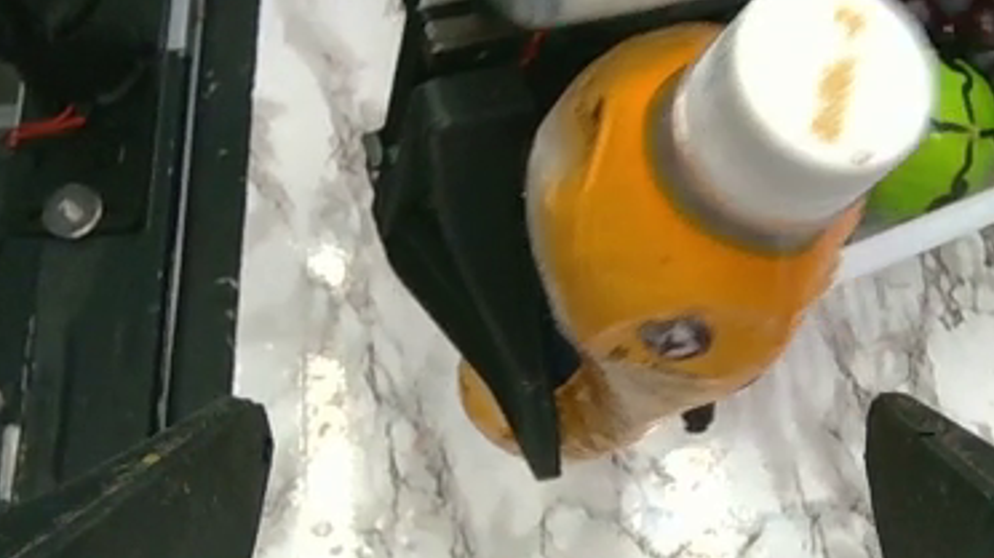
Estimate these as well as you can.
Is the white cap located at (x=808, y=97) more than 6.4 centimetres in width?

no

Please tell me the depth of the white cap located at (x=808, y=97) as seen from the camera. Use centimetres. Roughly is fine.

The white cap located at (x=808, y=97) sits about 13 centimetres away.

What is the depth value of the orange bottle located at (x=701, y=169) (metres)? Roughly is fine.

0.15 metres or so.

